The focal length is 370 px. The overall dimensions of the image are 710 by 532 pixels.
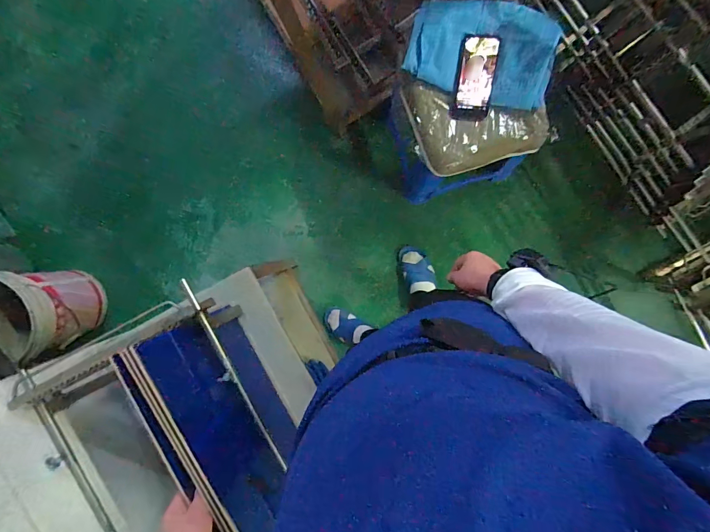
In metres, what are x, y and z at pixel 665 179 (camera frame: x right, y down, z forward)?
(0.802, -0.224, 0.967)

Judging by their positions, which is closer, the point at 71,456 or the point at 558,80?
the point at 71,456

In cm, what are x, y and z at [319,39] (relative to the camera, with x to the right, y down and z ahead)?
(-11.4, -72.4, 119.6)

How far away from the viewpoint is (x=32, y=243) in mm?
1498

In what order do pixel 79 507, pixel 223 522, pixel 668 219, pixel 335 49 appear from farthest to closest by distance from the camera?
pixel 335 49, pixel 668 219, pixel 79 507, pixel 223 522

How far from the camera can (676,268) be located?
1.164 m

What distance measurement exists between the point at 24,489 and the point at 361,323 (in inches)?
37.00

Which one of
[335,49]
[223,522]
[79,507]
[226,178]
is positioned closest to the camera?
[223,522]

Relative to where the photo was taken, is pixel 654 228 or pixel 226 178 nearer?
pixel 654 228

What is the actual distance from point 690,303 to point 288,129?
4.609 ft

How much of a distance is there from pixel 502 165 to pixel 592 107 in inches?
10.47

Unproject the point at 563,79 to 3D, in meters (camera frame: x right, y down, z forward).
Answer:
(0.588, -0.527, 1.057)

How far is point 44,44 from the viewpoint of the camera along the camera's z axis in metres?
1.270

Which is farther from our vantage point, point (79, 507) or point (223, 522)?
point (79, 507)

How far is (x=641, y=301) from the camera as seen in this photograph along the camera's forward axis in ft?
4.250

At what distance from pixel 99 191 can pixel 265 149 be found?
2.390 feet

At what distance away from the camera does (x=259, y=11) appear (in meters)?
1.224

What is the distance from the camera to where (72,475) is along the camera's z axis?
72.4 centimetres

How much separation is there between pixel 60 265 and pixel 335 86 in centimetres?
134.1

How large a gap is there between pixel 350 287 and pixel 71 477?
3.008 ft

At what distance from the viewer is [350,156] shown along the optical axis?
132.8 centimetres

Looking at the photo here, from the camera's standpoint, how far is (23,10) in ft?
3.976

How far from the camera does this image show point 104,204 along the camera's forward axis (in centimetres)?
151.7
